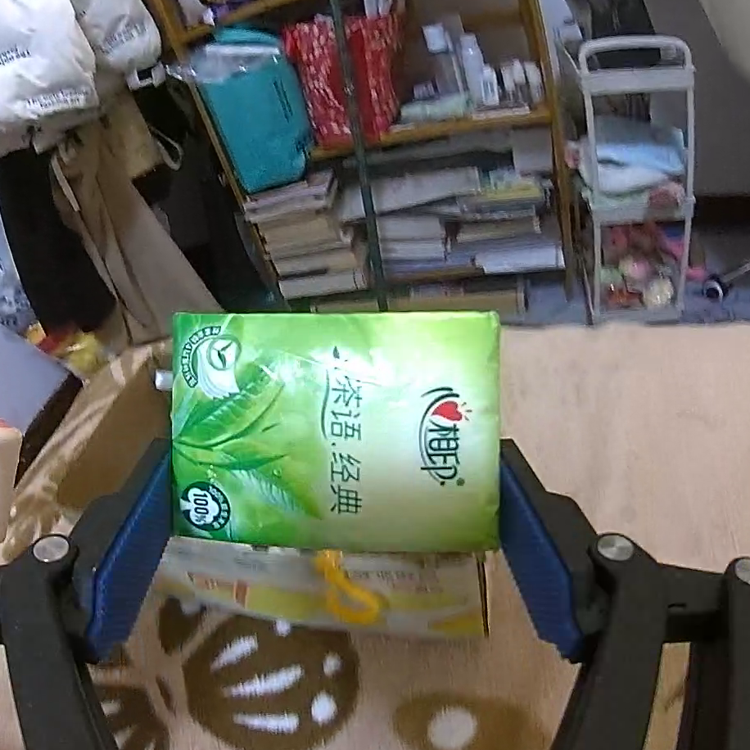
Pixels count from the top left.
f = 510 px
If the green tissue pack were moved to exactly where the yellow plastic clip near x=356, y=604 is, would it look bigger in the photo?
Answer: No.
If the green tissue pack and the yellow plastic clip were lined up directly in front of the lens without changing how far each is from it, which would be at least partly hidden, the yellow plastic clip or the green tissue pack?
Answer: The yellow plastic clip.
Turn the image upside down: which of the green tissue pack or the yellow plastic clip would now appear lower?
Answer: The green tissue pack.
